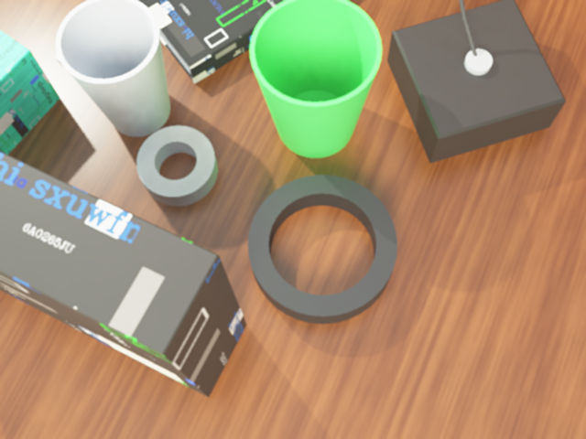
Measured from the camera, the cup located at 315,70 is 0.568 m away.
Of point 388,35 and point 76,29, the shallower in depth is point 76,29.
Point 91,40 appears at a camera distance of 0.536 m.
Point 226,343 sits 0.488 m from the camera.
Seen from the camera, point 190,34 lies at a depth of 0.589 m.
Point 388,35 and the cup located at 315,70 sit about 0.084 m from each other.
